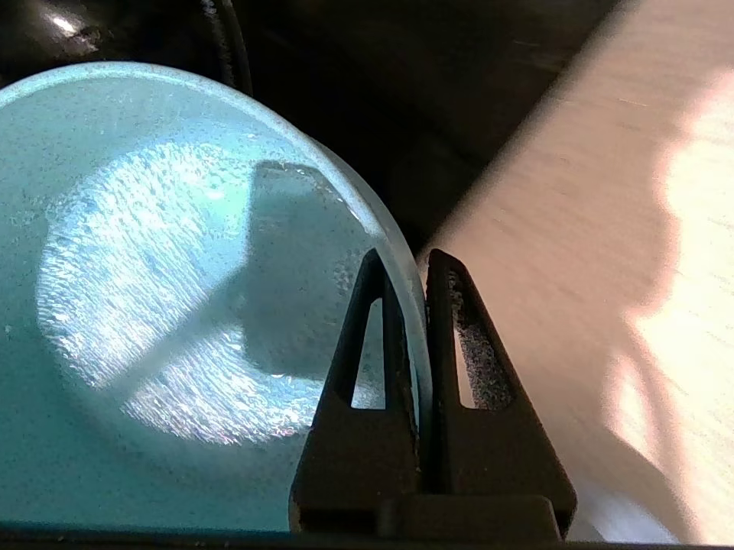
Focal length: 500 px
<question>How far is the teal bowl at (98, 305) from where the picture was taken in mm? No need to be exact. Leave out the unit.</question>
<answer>181</answer>
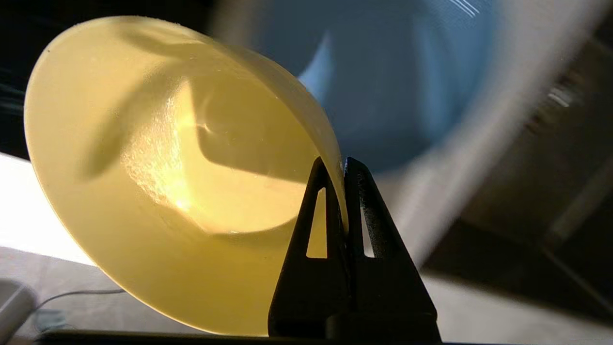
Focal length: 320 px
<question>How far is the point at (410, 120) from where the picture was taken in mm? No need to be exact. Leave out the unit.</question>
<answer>284</answer>
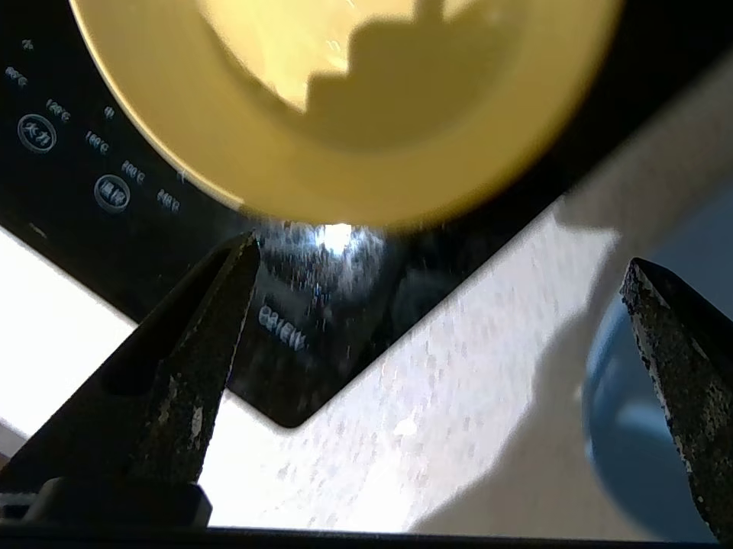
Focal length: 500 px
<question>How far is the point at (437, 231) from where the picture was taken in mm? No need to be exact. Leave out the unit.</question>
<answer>178</answer>
